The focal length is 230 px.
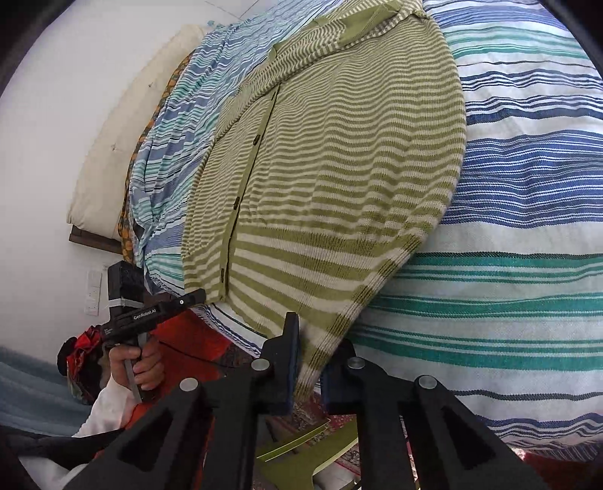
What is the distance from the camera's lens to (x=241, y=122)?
0.32 meters

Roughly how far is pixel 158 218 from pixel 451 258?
0.87 m

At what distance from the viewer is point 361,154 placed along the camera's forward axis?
0.13 meters

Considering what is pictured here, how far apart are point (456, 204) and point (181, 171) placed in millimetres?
731

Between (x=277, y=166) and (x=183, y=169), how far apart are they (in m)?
0.58

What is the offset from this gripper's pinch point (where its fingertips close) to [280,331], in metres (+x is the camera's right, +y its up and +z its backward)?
(-0.016, -0.011, -0.017)

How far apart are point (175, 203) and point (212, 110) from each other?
0.32 meters

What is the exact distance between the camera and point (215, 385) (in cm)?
6.9

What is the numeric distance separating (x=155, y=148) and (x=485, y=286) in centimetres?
106.1

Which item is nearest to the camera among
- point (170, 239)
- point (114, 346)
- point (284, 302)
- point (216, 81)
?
point (284, 302)

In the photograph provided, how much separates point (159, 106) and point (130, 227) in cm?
64.7

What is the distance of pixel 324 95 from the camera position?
170mm

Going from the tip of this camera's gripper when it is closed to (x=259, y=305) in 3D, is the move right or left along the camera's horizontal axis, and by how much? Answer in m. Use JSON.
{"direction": "left", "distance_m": 0.035}

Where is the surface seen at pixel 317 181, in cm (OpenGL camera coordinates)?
(0.9, 4.9, -14.0)

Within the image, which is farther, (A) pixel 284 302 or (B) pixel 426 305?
(A) pixel 284 302

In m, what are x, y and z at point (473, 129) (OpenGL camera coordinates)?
(0.090, 0.068, -0.083)

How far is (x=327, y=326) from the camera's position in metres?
0.10

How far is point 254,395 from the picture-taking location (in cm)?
6.7

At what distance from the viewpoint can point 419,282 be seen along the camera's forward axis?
93 mm

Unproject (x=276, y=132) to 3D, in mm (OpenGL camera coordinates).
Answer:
(-26, 125, -203)

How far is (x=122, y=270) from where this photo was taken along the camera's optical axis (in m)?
0.26

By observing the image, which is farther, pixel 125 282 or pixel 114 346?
pixel 125 282

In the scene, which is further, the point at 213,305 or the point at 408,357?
the point at 213,305

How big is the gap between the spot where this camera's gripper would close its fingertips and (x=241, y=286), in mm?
87

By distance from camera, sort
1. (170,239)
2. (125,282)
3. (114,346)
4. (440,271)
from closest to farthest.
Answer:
(440,271) < (114,346) < (125,282) < (170,239)

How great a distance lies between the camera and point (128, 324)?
222mm

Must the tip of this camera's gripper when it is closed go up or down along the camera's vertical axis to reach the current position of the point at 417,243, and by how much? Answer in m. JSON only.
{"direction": "up", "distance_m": 0.043}
